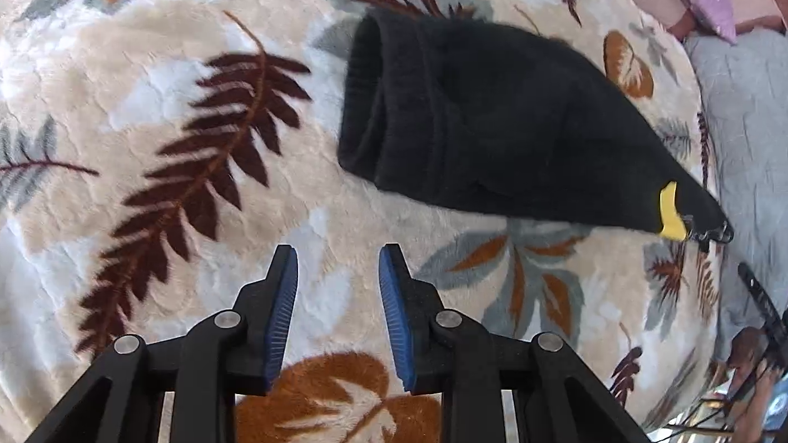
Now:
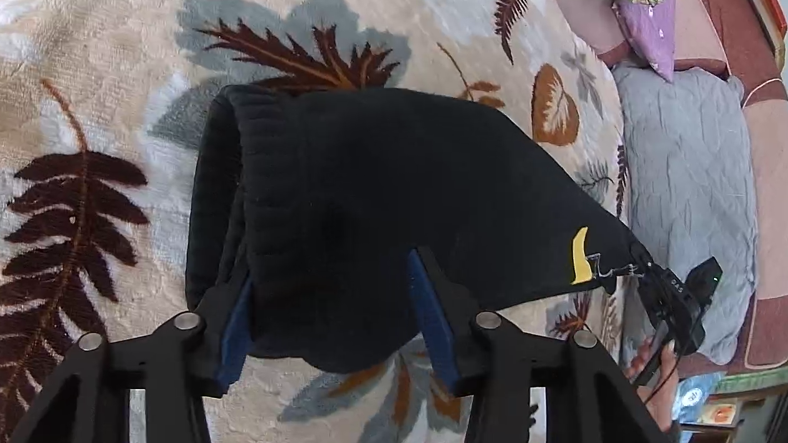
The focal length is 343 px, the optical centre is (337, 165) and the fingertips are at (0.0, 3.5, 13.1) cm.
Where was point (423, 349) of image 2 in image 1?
[537, 246]
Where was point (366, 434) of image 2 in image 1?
[487, 321]
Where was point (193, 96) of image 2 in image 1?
[339, 27]
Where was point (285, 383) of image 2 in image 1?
[414, 246]
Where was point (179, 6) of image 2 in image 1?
out of view
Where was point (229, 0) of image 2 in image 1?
out of view
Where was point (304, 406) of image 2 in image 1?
[432, 275]
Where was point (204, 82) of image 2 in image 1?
[346, 20]
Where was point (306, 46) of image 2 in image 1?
[415, 3]
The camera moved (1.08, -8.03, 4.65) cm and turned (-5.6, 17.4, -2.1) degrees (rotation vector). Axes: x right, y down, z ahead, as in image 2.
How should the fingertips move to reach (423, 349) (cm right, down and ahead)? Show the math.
Match in image 1: (537, 246)
Lens distortion: too large to triangulate
Depth by eye ≈ 19.0 cm
Right of the camera ≈ 5.5 cm
Down from the camera ≈ 11.7 cm
From the fingertips = (right, down, depth) - fingertips = (5.5, 11.7, 19.0) - (0.0, 3.5, 13.1) = (5.5, 8.2, 5.9) cm
Is that point where the fingertips would close? no
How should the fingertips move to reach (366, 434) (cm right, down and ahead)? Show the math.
Match in image 1: (487, 321)
Lens distortion: too large to triangulate
Depth by eye ≈ 15.5 cm
Right of the camera ≈ 1.8 cm
Down from the camera ≈ 15.8 cm
From the fingertips = (right, down, depth) - fingertips = (1.8, 15.8, 15.5) - (0.0, 3.5, 13.1) = (1.8, 12.3, 2.4) cm
Is that point where the fingertips would close? no
